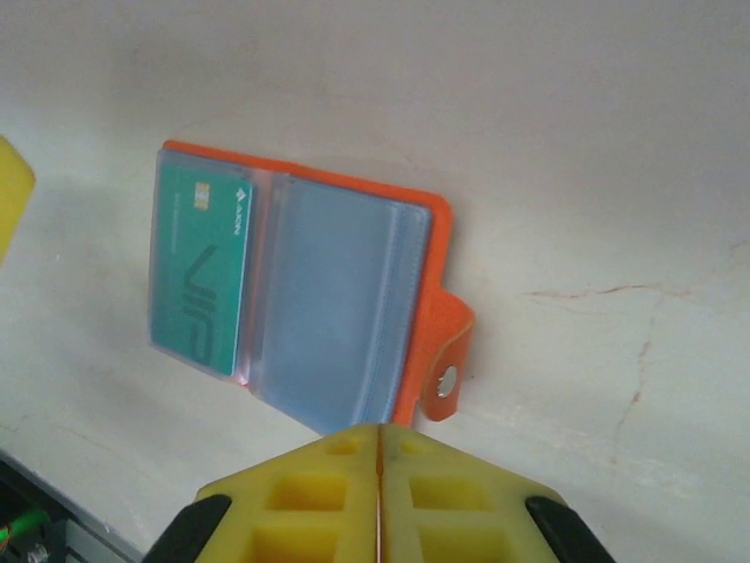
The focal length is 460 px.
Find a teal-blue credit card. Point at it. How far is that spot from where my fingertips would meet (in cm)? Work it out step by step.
Where the fingertips would meet: pixel (379, 446), depth ≈ 9.4 cm
Teal-blue credit card: pixel (202, 194), depth ≈ 19.3 cm
Forward = object depth − fingertip depth = 19.3 − 9.4 = 9.9 cm
Right of the fingertips ≈ -7.3 cm
Down from the fingertips ≈ -7.0 cm
Total distance = √(forward² + right² + down²) = √(9.9² + (-7.3)² + (-7.0)²) = 14.2 cm
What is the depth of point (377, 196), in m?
0.165
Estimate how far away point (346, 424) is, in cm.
18.1
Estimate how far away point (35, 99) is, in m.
0.254
